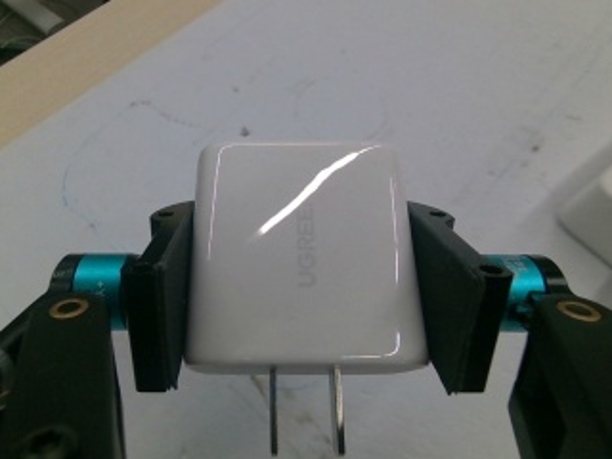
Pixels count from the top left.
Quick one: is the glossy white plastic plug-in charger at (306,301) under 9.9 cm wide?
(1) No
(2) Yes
2

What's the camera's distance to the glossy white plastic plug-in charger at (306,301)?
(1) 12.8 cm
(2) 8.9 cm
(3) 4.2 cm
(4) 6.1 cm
2

